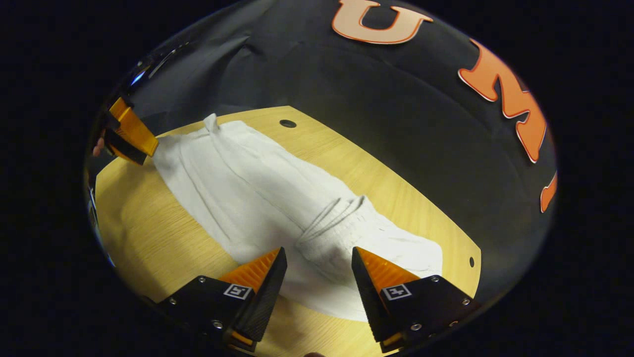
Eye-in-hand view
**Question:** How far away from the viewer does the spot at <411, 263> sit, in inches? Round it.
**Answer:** 9 in or so.

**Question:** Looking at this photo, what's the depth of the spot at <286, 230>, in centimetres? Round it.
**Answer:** Roughly 21 cm from the viewpoint.

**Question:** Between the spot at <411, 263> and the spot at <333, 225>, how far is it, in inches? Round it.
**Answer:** About 7 in, straight-line.

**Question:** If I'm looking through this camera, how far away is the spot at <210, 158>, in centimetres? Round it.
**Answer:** Depth: 25 cm.

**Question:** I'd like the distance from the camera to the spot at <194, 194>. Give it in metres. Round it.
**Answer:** Maybe 0.19 m.

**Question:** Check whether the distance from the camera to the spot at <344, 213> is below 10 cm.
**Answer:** Nope

